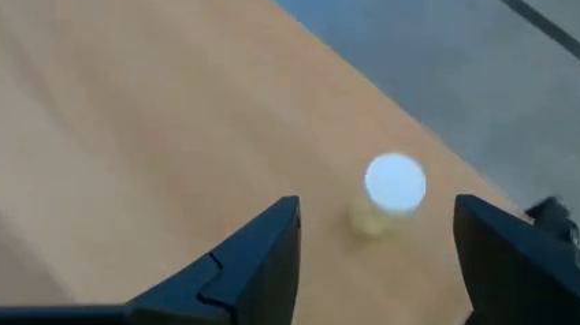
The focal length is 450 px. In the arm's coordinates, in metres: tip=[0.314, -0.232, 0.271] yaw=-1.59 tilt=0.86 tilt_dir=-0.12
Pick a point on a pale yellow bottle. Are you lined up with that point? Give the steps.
Pale yellow bottle: pixel (391, 191)
Going straight down, the gripper lands at: (333, 296)
Gap right in the image ≈ 0.018 m
Gap up in the image ≈ 0.033 m
Image right, in the arm's axes = (cos(yaw), sin(yaw)) = (cos(-1.59), sin(-1.59)) = (-0.019, -1.000)
Image up, in the arm's axes = (-sin(yaw), cos(yaw)) = (1.000, -0.019)
Move = gap right × image right + gap up × image up = 0.018 × (-0.019, -1.000) + 0.033 × (1.000, -0.019) = (0.033, -0.019) m
Target = tip + move = (0.314, -0.232) + (0.033, -0.019) = (0.347, -0.251) m
Distance to move = √(0.033² + (-0.019)²) = 0.038 m
Lined up (within 0.02 m)? 0.038 ≥ 0.02, so no
